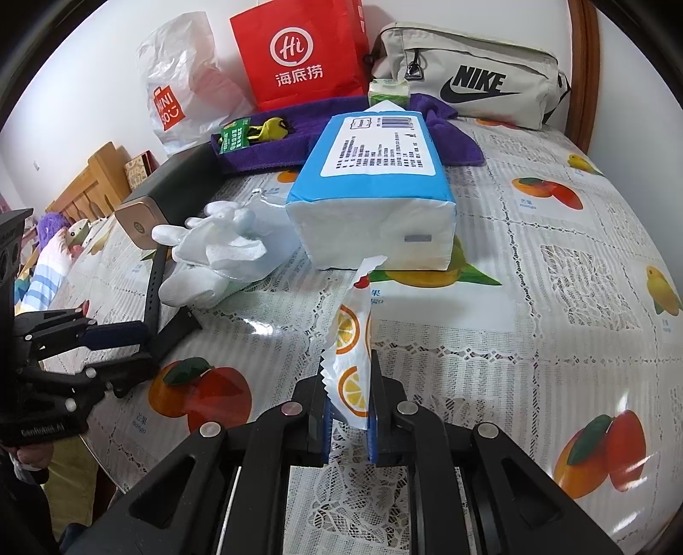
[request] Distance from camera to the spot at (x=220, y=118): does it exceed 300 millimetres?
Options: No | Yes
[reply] Yes
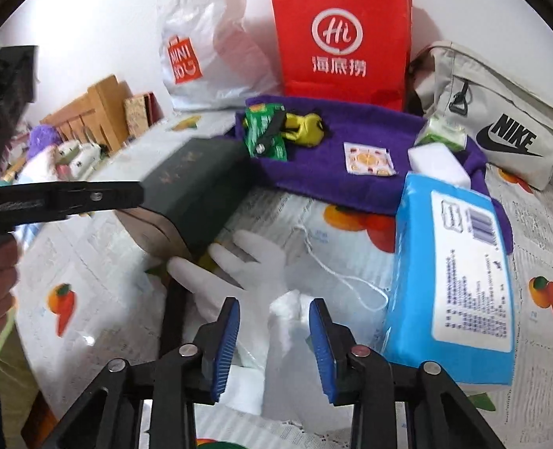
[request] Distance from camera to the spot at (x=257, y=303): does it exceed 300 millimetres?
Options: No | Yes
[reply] No
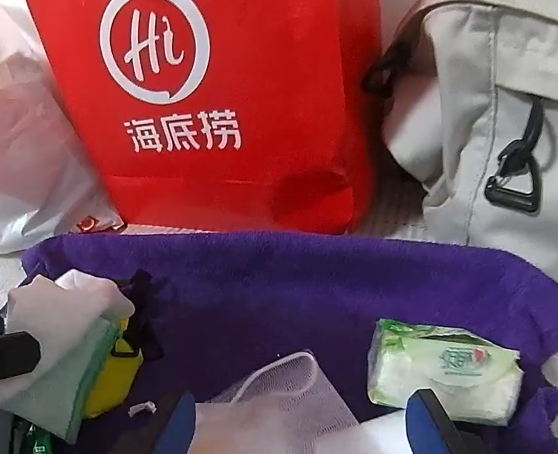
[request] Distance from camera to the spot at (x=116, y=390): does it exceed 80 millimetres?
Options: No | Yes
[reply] Yes
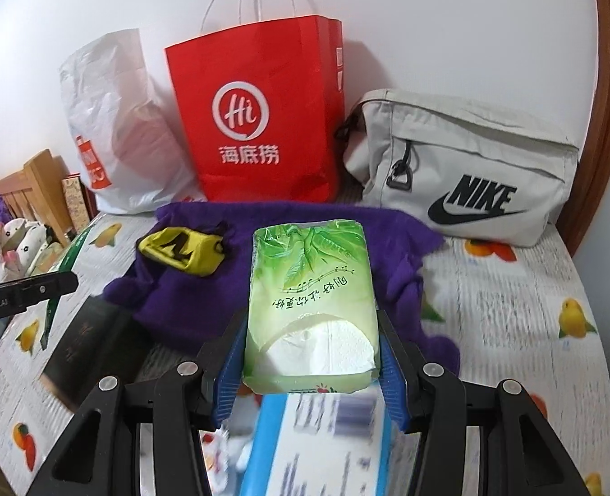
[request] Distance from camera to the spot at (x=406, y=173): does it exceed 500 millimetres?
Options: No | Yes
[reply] No
